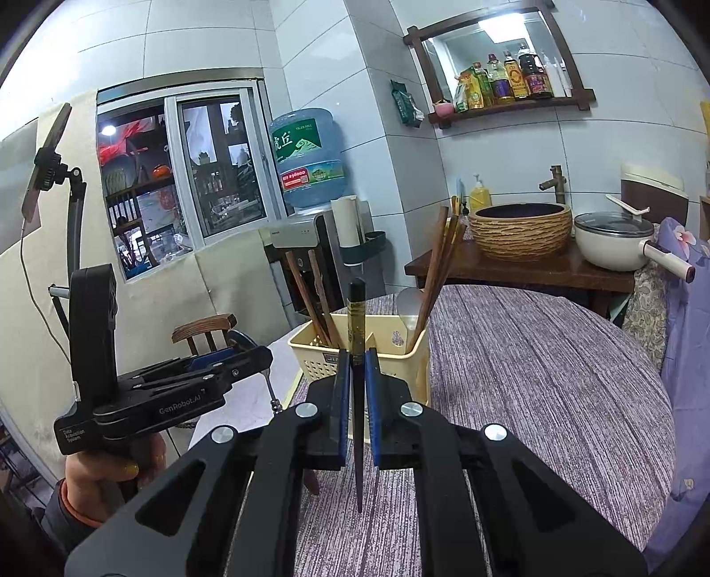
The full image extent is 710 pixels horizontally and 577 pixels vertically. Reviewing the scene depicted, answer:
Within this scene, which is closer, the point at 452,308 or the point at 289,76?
the point at 452,308

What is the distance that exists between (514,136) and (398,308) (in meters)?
1.070

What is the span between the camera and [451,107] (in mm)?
923

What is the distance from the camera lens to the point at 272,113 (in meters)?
1.059

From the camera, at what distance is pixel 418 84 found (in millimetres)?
1002

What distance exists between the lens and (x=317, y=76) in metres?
0.926

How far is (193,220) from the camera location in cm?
90.9

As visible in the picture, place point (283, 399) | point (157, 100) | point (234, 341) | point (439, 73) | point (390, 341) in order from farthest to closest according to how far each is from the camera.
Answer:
point (439, 73)
point (157, 100)
point (283, 399)
point (390, 341)
point (234, 341)

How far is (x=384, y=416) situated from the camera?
7.8 cm

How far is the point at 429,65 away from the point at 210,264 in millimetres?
1314

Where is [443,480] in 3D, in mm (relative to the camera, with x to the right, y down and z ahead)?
(21, 46, 50)

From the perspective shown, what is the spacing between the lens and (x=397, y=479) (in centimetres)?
24.6

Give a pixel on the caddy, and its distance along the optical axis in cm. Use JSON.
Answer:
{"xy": [399, 359], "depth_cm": 22.1}

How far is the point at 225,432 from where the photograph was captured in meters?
0.066

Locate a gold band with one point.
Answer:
[356, 324]

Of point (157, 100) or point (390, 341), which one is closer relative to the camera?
point (390, 341)

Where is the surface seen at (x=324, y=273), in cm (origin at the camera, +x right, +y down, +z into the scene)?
(-11.1, -4.9, 96.5)

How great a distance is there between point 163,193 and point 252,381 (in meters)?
0.957

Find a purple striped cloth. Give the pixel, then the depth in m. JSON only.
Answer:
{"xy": [532, 354], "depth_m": 0.368}

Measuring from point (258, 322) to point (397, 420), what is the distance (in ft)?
3.709
